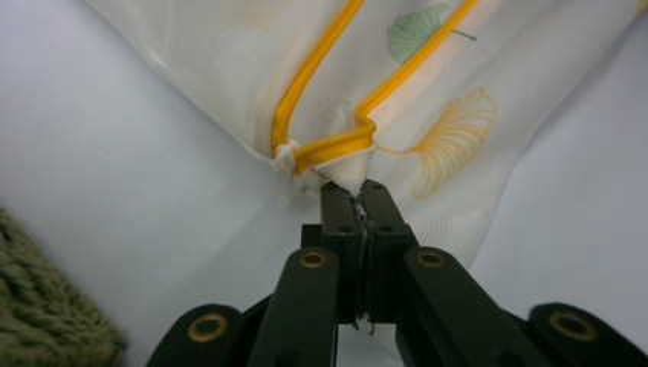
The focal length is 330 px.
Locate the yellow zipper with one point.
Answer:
x=336, y=144
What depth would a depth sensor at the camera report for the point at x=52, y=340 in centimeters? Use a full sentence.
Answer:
The distance between the lens and the point at x=52, y=340 is 8 cm.
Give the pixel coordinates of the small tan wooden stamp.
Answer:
The camera can't see the small tan wooden stamp from here.
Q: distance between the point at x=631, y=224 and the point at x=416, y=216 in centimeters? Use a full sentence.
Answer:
A straight line from the point at x=631, y=224 to the point at x=416, y=216 would be 10 cm long.
